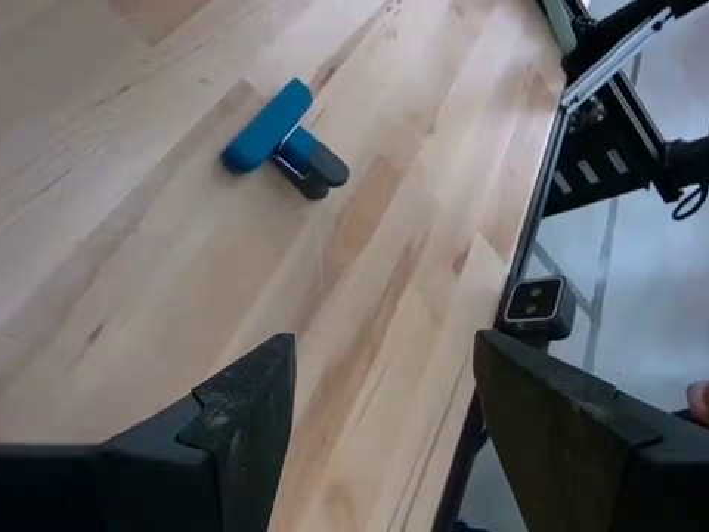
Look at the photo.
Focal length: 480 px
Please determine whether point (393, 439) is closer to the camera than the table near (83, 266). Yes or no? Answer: No
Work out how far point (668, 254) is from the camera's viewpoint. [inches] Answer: 114.4
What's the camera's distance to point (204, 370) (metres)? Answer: 0.242
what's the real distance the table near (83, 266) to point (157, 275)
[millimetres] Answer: 34
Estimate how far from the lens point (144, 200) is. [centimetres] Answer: 24.1
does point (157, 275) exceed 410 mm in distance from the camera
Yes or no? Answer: No
